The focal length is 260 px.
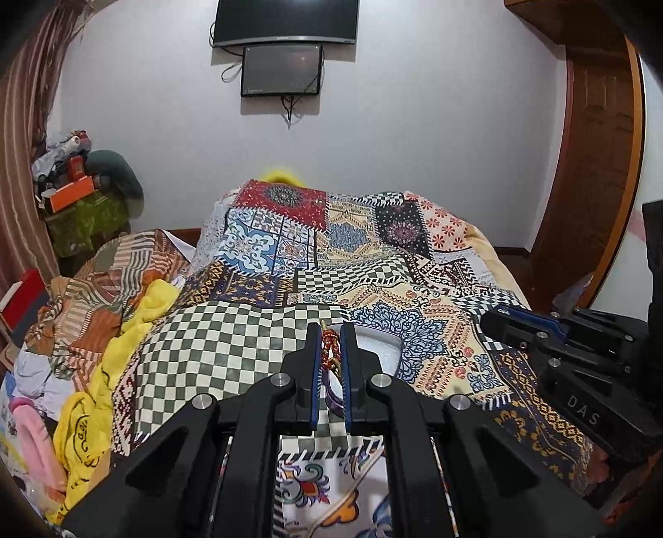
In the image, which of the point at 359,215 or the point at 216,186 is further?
the point at 216,186

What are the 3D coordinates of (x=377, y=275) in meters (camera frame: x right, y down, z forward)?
(0.074, 0.015, 0.410)

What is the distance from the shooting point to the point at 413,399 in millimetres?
68

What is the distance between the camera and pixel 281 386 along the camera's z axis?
75 mm

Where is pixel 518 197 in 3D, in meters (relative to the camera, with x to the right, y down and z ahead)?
(1.460, -0.545, 1.550)

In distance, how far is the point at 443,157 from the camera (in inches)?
53.57

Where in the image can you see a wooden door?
[597, 166]

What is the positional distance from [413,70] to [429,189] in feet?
2.474

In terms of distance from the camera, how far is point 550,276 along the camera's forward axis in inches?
55.31

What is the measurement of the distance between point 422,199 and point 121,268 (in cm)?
105.9

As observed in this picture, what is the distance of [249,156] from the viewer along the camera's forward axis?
4.071ft

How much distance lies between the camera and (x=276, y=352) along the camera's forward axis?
26.7 centimetres

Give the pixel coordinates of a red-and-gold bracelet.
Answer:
[330, 352]

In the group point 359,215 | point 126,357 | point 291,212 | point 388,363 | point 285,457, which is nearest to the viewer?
point 285,457

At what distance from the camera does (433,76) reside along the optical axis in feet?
3.492

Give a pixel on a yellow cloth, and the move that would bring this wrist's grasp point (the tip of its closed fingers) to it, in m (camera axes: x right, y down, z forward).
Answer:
(123, 346), offset (-0.326, 0.090, 0.152)

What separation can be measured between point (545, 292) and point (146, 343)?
215.8cm

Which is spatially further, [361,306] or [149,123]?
[149,123]

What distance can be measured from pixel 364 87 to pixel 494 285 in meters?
1.173

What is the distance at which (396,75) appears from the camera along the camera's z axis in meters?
1.061
